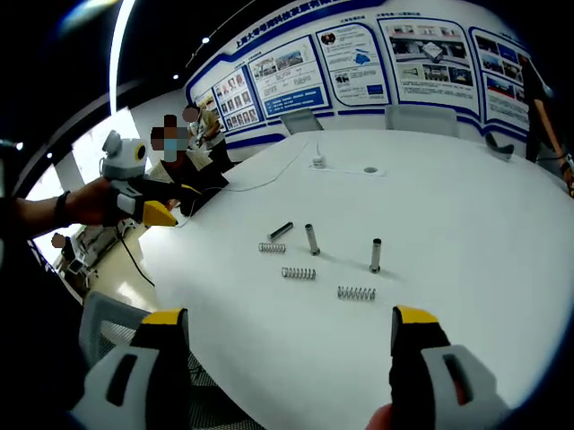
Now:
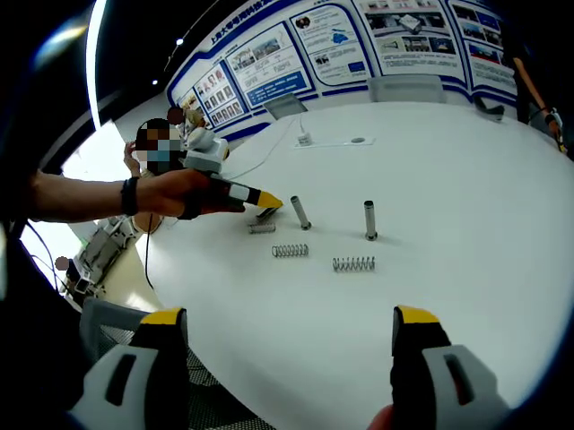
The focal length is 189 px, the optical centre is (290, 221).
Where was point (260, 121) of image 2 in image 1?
[274, 131]
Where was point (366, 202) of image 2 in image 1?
[375, 240]
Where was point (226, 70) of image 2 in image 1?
[247, 75]
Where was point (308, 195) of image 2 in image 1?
[319, 221]
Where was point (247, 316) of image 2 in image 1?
[252, 329]
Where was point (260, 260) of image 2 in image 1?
[268, 277]
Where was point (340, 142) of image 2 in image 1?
[353, 170]
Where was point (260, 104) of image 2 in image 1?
[276, 114]
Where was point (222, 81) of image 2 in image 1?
[242, 86]
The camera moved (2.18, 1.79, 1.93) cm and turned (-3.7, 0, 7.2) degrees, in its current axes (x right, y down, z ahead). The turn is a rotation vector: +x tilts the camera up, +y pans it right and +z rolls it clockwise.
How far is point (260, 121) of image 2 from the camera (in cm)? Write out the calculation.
In image 1: (274, 131)
Lens distortion: too large to triangulate
Estimated depth ≈ 271.6 cm
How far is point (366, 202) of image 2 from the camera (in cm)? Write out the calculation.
In image 1: (375, 240)
Lens distortion: too large to triangulate
Estimated depth ≈ 20.9 cm
